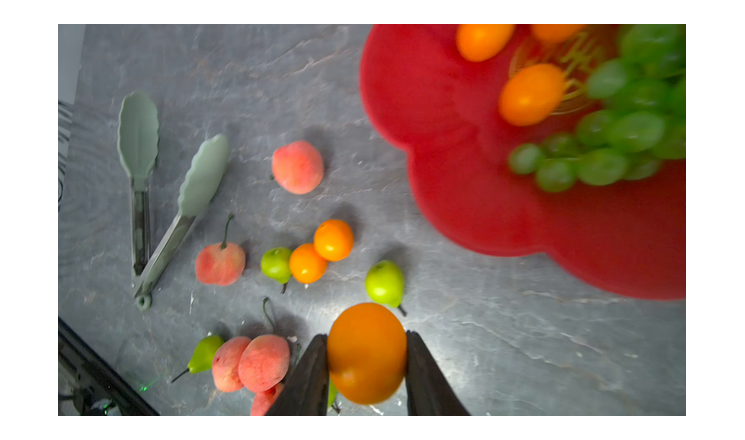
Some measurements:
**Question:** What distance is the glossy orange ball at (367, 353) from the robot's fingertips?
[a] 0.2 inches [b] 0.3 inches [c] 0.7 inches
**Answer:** c

